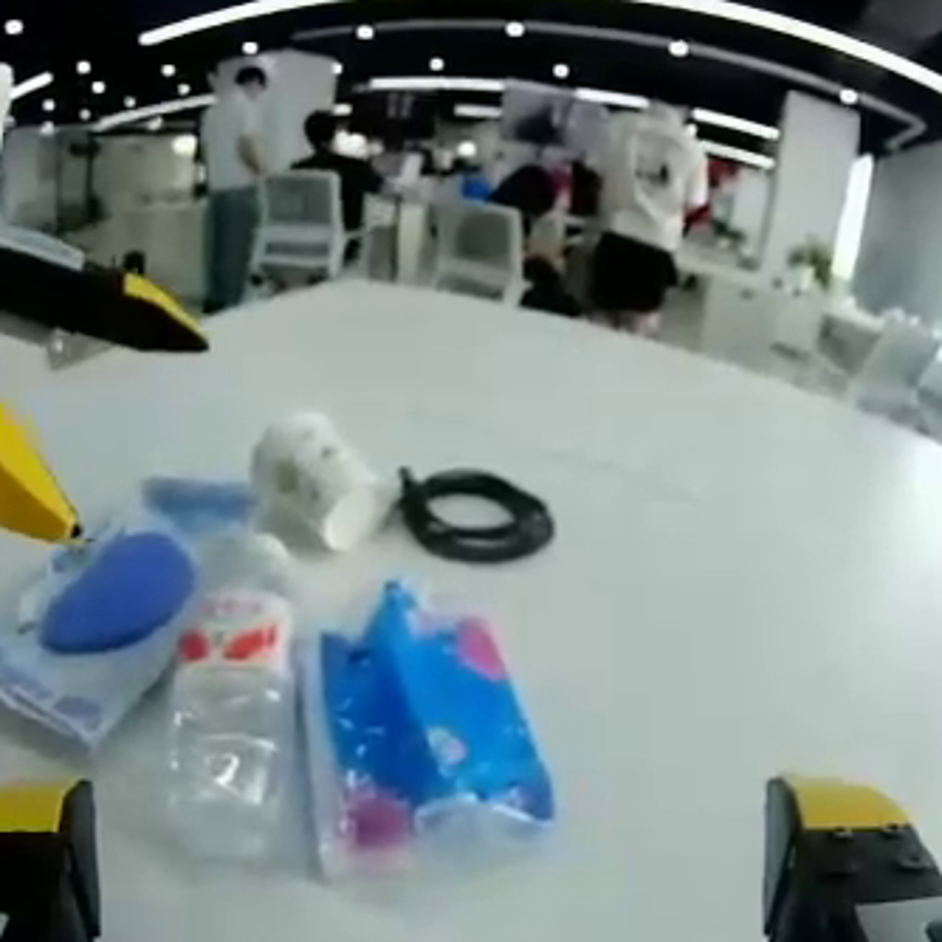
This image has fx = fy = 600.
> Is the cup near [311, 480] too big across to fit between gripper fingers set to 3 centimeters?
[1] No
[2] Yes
2
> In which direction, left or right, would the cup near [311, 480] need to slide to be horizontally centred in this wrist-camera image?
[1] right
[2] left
1
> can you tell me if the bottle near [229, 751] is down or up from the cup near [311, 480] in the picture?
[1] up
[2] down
2
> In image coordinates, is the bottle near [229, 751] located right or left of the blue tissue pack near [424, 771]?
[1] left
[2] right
1
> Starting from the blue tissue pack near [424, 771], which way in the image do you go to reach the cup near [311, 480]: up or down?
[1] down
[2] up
2
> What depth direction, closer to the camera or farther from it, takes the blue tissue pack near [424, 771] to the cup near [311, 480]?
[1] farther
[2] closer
1
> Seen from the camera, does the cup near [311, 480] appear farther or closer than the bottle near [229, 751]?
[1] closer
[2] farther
2
